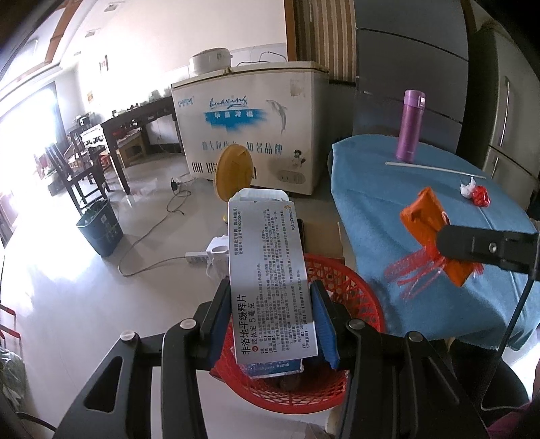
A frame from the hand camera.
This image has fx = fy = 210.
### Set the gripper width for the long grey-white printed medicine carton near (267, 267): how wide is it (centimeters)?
About 4.3 cm.

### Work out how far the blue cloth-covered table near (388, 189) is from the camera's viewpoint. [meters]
About 0.378 m.

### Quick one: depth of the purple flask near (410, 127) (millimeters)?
About 426 mm.

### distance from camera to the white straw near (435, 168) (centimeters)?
About 47.8 cm.

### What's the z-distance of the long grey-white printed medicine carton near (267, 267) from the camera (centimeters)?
About 11.4 cm.

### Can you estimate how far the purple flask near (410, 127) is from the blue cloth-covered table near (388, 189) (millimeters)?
About 254 mm.

